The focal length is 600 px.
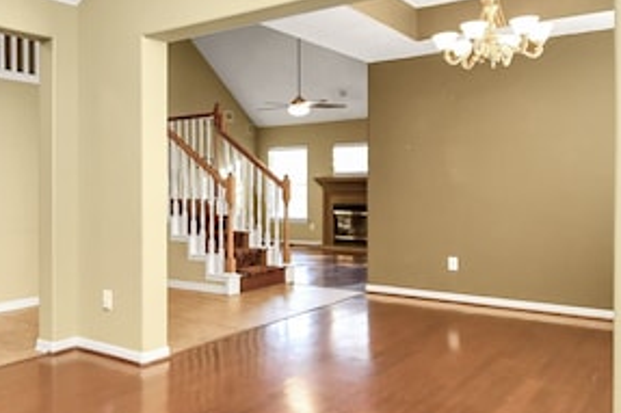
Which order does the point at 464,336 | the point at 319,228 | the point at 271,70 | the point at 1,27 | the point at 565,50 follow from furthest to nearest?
the point at 319,228, the point at 271,70, the point at 565,50, the point at 464,336, the point at 1,27

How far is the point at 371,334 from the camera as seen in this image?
506 cm

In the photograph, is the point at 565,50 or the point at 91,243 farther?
the point at 565,50

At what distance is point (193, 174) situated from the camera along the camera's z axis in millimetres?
7024

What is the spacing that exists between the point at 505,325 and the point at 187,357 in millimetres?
2781

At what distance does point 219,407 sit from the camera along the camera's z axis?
322 cm

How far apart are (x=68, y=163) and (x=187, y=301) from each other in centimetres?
239

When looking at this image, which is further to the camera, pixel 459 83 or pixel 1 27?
pixel 459 83

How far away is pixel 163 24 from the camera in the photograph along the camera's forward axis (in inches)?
146

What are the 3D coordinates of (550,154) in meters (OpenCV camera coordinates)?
(2.10, -0.50, 6.14)

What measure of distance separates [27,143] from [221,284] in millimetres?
2571

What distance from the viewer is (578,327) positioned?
5.56 m

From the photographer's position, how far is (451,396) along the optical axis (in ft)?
11.9

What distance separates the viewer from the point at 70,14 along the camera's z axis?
159 inches

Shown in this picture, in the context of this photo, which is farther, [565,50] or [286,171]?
[286,171]

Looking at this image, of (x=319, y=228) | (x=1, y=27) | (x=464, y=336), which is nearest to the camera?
(x=1, y=27)

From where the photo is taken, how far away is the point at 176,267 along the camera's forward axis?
6900 mm

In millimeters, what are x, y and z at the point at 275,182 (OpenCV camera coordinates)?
(-494, -307, 7557)

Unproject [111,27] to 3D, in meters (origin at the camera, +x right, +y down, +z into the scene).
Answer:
(-1.39, -1.25, 3.95)

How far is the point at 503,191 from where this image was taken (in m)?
6.31

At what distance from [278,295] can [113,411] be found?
3.64 m

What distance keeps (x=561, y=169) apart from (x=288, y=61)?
189 inches

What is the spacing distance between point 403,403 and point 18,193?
3.96 metres
